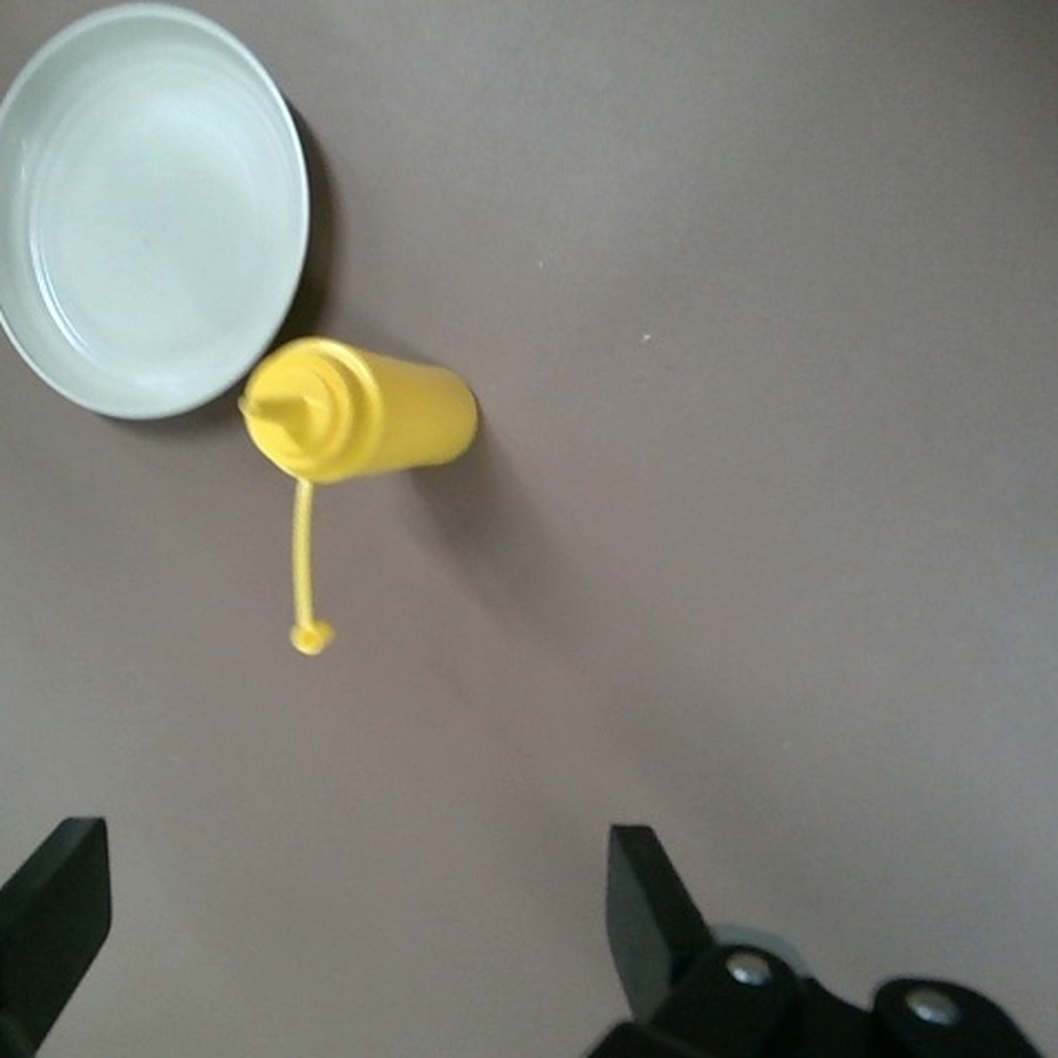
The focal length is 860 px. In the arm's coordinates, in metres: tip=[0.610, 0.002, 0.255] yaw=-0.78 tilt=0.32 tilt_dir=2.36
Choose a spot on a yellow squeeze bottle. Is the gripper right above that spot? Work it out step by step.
Yellow squeeze bottle: at (336, 413)
Where the gripper would land: (565, 597)
Error right in the image ≈ -0.050 m
Error up in the image ≈ 0.085 m
Image right, in the arm's axes = (cos(yaw), sin(yaw)) = (cos(-0.78), sin(-0.78)) = (0.711, -0.703)
Image up, in the arm's axes = (-sin(yaw), cos(yaw)) = (0.703, 0.711)
Move = error right · image right + error up · image up = -0.050 · (0.711, -0.703) + 0.085 · (0.703, 0.711) = (0.024, 0.096) m
New position = tip + move = (0.610, 0.002) + (0.024, 0.096) = (0.634, 0.098) m
Length of the move = √(0.024² + 0.096²) = 0.099 m
Lined up (within 0.02 m)? 0.099 ≥ 0.02, so no
